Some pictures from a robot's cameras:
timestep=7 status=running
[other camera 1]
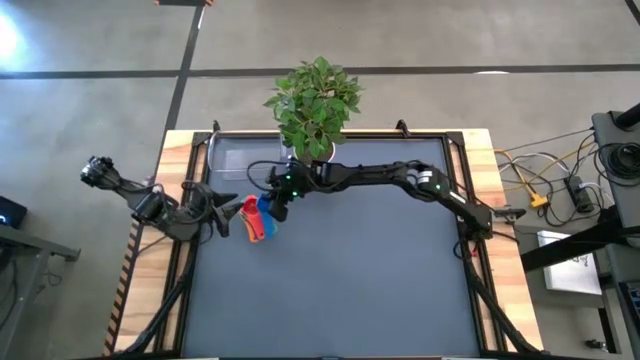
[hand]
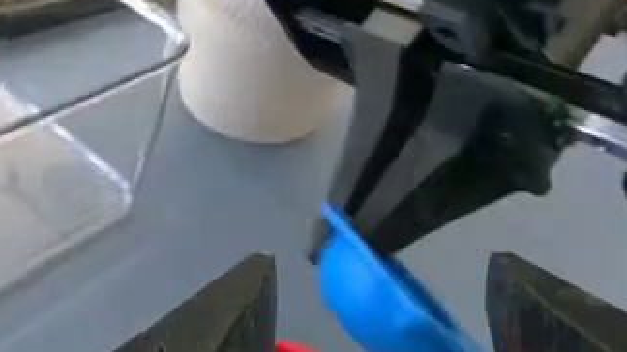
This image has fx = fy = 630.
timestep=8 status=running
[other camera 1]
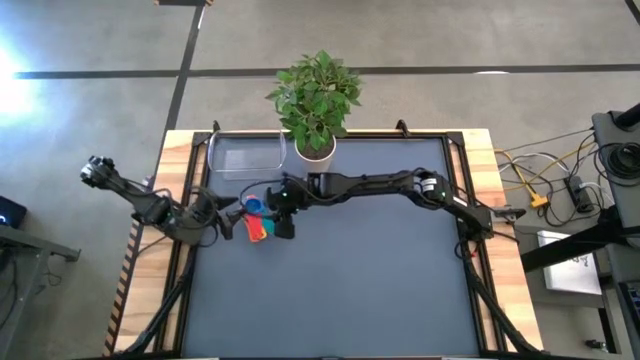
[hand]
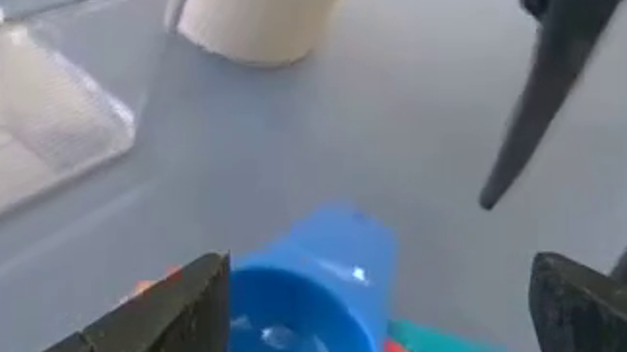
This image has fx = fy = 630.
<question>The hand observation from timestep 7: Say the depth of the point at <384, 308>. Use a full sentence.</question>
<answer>Seen from the camera, the point at <384, 308> lies at a depth of 17.7 centimeters.</answer>
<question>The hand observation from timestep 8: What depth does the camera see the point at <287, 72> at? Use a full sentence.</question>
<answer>In camera coordinates, the point at <287, 72> has a depth of 37.2 centimeters.</answer>
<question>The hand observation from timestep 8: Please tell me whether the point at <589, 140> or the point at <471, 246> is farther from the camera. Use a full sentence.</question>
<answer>Of the pair the point at <589, 140> and the point at <471, 246>, the one farther out is the point at <589, 140>.</answer>
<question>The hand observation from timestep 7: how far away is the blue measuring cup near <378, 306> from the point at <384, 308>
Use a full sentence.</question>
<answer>The vector from the point at <384, 308> to the blue measuring cup near <378, 306> has a length of 0.2 centimeters.</answer>
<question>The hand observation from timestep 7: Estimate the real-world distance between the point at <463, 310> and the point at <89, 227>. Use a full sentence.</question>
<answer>Measured point to point, the point at <463, 310> and the point at <89, 227> are 19.3 centimeters apart.</answer>
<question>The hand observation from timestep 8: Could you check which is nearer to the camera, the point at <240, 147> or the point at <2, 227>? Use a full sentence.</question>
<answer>Looking at the point at <240, 147> and the point at <2, 227>, the camera sits closer to the point at <2, 227>.</answer>
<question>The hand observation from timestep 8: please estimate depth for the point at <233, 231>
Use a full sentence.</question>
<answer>The z-distance from the camera to the point at <233, 231> is 27.9 centimeters.</answer>
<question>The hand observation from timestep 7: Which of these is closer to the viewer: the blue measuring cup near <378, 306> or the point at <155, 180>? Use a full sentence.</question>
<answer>Of the blue measuring cup near <378, 306> and the point at <155, 180>, the camera is closer to the blue measuring cup near <378, 306>.</answer>
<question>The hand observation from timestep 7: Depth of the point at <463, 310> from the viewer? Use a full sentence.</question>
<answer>The camera is separated from the point at <463, 310> by 32.8 centimeters.</answer>
